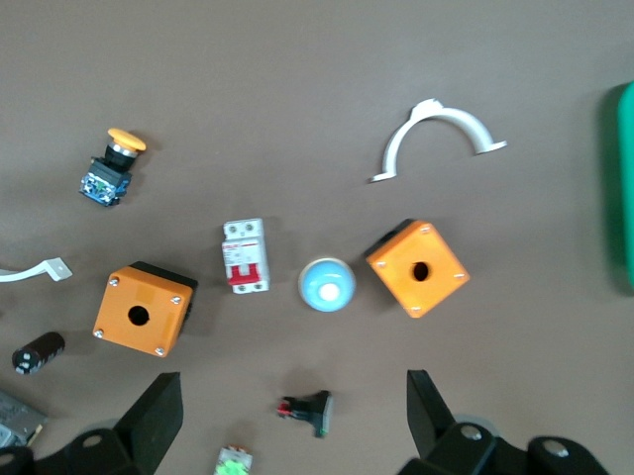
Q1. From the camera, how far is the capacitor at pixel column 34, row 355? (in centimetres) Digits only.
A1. 40

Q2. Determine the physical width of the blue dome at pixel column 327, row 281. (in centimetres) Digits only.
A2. 6

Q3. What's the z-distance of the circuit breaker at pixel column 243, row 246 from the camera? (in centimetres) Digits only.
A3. 38

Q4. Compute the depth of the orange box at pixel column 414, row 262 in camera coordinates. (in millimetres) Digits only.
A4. 397

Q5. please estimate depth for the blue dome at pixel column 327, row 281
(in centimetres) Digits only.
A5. 42

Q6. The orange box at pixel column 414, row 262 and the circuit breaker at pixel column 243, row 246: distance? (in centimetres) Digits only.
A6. 18

